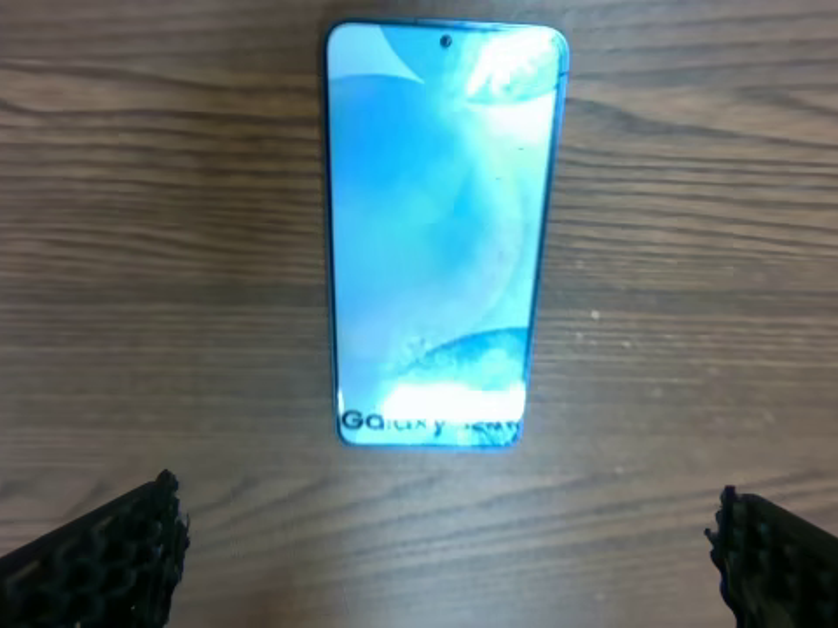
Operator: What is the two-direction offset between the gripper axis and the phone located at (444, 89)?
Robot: 3 mm left, 58 mm up
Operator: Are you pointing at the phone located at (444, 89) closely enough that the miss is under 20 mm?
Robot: no
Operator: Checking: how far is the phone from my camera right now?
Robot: 178 mm
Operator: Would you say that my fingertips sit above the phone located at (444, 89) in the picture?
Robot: no
